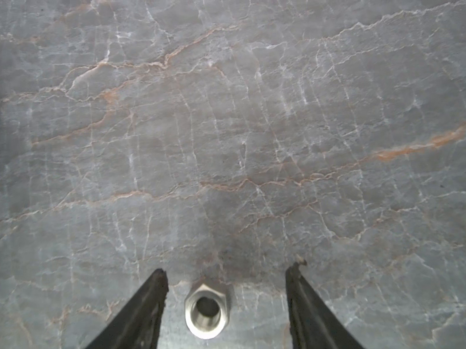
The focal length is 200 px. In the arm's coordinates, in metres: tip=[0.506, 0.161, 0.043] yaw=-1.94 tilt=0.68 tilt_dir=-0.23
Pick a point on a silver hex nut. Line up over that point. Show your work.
Silver hex nut: pixel (206, 310)
Where the gripper would land: (227, 266)
Error right in the image ≈ -0.013 m
Error up in the image ≈ -0.023 m
Image right, in the arm's axes = (cos(yaw), sin(yaw)) = (cos(-1.94), sin(-1.94)) = (-0.361, -0.933)
Image up, in the arm's axes = (-sin(yaw), cos(yaw)) = (0.933, -0.361)
Move = error right * image right + error up * image up = -0.013 * (-0.361, -0.933) + (-0.023) * (0.933, -0.361) = (-0.017, 0.020) m
Goal = tip + move = (0.506, 0.161) + (-0.017, 0.020) = (0.489, 0.181) m
Length of the move = sqrt((-0.017)^2 + 0.020^2) = 0.026 m
Already lined up (within 0.02 m)? 0.026 >= 0.02, so no
